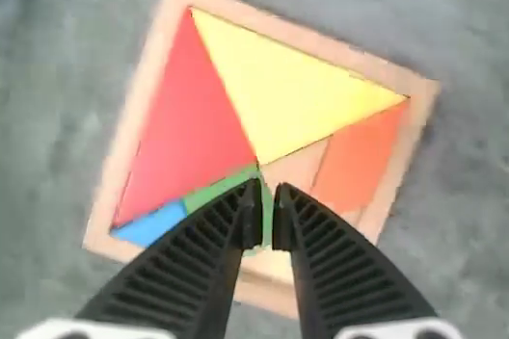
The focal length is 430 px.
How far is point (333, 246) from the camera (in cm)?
10.3
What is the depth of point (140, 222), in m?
0.187
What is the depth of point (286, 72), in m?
0.182
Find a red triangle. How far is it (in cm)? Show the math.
Pixel: (194, 143)
Edges: (147, 116), (253, 151)
Size in pixels = sqrt((253 - 147)**2 + (151 - 116)**2) = 112 px
Real size ~ 4.6 cm
Distance = focal length * real size / size in pixels = 430 * 4.6 / 112 = 17.7 cm
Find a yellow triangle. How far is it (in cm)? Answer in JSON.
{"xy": [292, 98], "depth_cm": 18.3}
